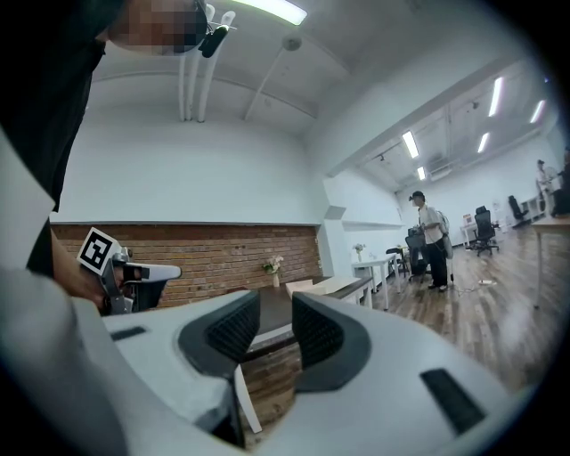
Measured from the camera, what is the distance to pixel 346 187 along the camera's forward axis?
250.7cm

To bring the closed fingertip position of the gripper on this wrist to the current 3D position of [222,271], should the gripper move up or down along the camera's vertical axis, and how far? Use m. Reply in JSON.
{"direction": "down", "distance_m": 0.357}

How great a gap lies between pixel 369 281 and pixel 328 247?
0.808m

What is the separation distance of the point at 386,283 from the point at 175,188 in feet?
14.073

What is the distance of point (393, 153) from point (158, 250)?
4.861 metres

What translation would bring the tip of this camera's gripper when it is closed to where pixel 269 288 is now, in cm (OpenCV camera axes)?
(-10.5, 55.5, 119.2)

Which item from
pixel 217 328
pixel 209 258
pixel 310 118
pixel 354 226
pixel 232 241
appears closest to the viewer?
pixel 217 328

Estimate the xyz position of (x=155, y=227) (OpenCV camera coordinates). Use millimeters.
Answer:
(-1141, -6, 972)

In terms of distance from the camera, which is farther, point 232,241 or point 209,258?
point 232,241

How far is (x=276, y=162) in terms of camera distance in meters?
1.736

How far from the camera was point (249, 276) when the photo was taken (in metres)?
1.313

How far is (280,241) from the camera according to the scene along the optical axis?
1.606 meters

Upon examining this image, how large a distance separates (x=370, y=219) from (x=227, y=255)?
2977 millimetres

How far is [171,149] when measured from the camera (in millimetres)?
1063

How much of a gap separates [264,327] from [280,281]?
96.5 centimetres

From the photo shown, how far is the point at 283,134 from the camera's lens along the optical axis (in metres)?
2.019

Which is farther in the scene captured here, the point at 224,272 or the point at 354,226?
the point at 354,226

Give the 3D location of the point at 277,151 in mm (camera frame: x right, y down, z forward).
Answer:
(-45, -1111, 1810)

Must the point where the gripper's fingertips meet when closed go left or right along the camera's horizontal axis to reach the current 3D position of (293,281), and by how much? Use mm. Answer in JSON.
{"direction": "right", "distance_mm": 158}

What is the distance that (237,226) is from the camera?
1.385m

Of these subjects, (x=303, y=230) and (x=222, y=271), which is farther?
(x=303, y=230)

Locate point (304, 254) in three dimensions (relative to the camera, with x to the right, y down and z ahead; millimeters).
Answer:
(308, 342, 1730)

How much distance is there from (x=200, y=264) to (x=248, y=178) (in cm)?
102.2

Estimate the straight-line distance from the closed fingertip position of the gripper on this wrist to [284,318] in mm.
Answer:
619

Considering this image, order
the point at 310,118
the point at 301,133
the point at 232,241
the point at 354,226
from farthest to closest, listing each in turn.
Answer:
1. the point at 354,226
2. the point at 301,133
3. the point at 310,118
4. the point at 232,241

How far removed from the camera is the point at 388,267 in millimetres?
3110

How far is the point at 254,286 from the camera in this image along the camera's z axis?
130.5cm
